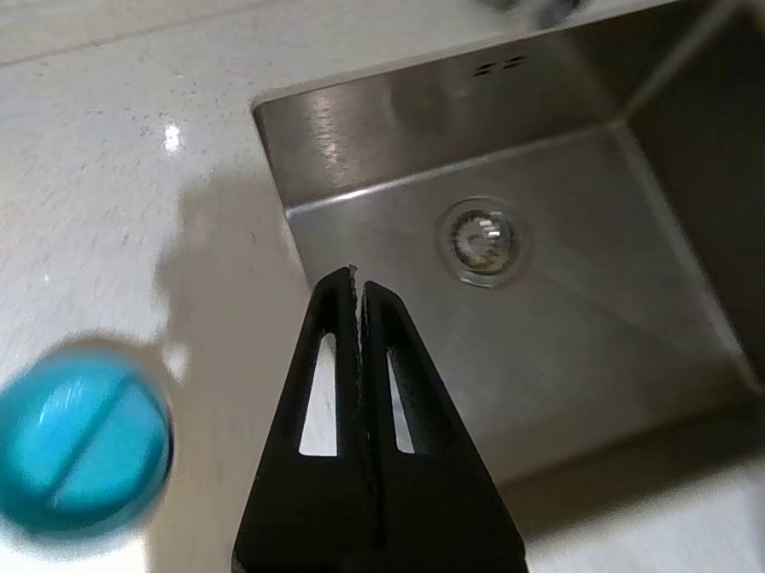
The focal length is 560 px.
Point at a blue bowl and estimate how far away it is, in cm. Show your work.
Location: (74, 442)
Edge pixels: (9, 385), (136, 512)
Size in the image = √((136 − 9)² + (512 − 385)²) = 180 px
Physical size ≈ 11.9 cm
Depth = focal length × physical size ÷ size in the image = 560 × 11.9 ÷ 180 = 37.0 cm
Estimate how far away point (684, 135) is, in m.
0.665
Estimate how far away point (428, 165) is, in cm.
70.9
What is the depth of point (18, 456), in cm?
36.9
